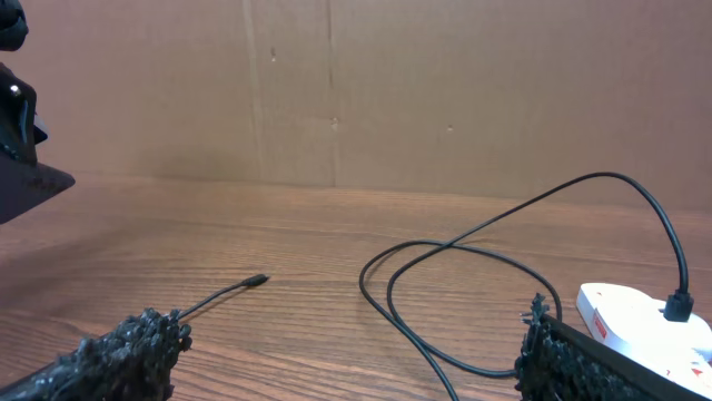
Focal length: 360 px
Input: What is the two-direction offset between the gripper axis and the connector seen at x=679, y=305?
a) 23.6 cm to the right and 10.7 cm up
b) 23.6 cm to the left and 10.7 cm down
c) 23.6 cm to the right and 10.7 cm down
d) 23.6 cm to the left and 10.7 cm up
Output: c
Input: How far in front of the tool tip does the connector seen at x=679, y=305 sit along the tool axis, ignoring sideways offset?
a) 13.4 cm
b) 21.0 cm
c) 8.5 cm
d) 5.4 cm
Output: a
